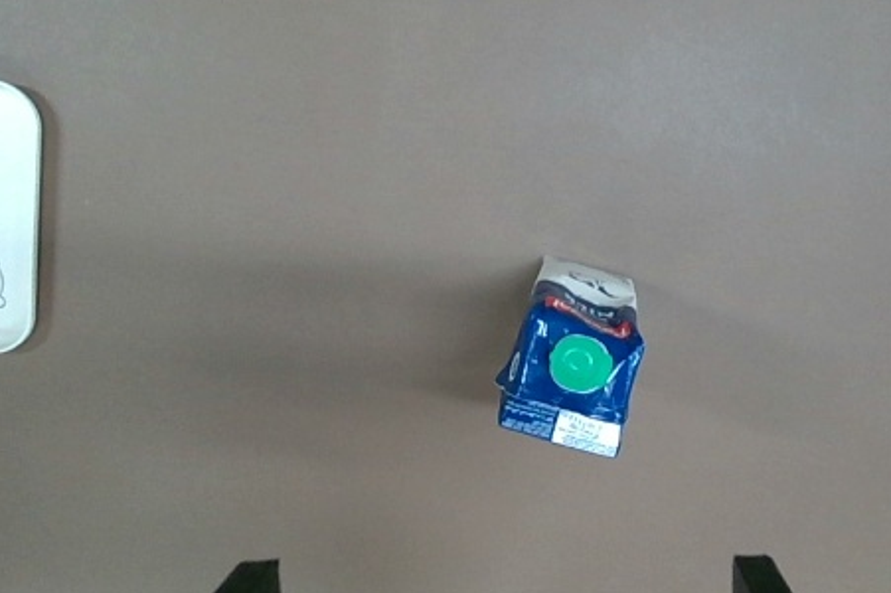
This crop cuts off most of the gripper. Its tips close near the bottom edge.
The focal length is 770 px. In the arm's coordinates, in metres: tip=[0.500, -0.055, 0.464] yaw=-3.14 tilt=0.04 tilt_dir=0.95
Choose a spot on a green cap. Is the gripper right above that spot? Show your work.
Green cap: pixel (581, 366)
Spot straight below the gripper: (544, 323)
Gap right in the image ≈ 0.021 m
Gap up in the image ≈ -0.021 m
Image right, in the arm's axes = (cos(yaw), sin(yaw)) = (cos(-3.14), sin(-3.14)) = (-1.000, -0.002)
Image up, in the arm's axes = (-sin(yaw), cos(yaw)) = (0.002, -1.000)
Move = gap right * image right + gap up * image up = 0.021 * (-1.000, -0.002) + (-0.021) * (0.002, -1.000) = (-0.021, 0.021) m
New position = tip + move = (0.500, -0.055) + (-0.021, 0.021) = (0.479, -0.034) m
Distance to move = sqrt((-0.021)^2 + 0.021^2) = 0.030 m
Lined up (within 0.02 m)? 0.030 >= 0.02, so no
